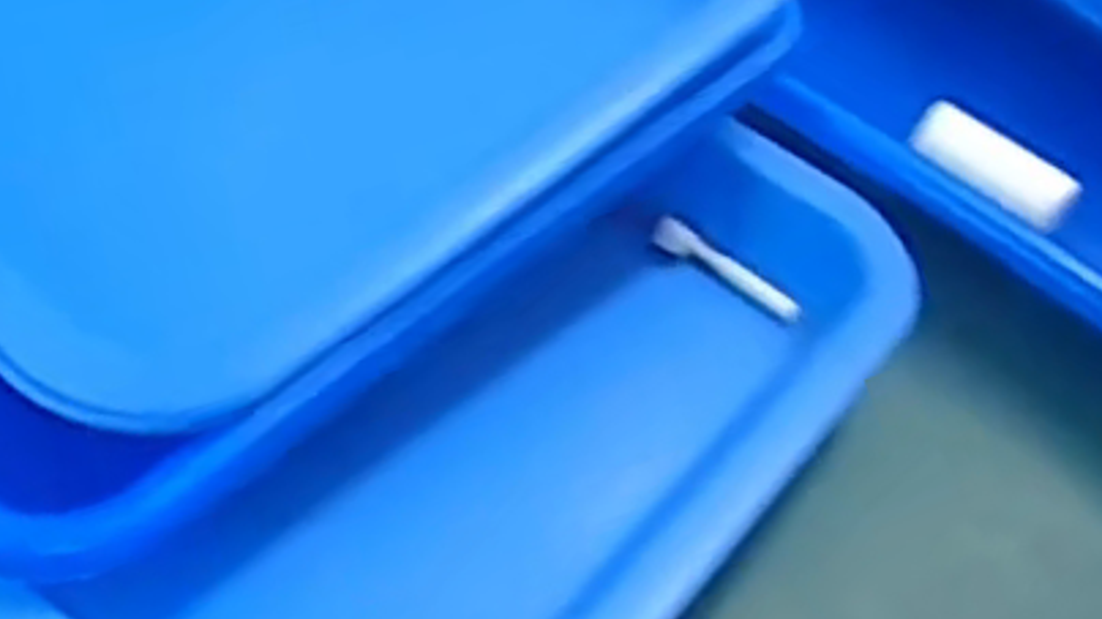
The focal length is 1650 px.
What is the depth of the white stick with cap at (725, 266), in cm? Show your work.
Opposite edges: (654, 227), (800, 316)
True span ≈ 4.3 cm
Span in the image = √((800 - 654)² + (316 - 227)²) = 171 px
Depth = focal length × true span / span in the image = 1650 × 4.3 / 171 = 41.5 cm
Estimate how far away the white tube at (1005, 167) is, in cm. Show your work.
Opposite edges: (921, 119), (1067, 211)
True span ≈ 4.5 cm
Span in the image = √((1067 - 921)² + (211 - 119)²) = 173 px
Depth = focal length × true span / span in the image = 1650 × 4.5 / 173 = 42.9 cm
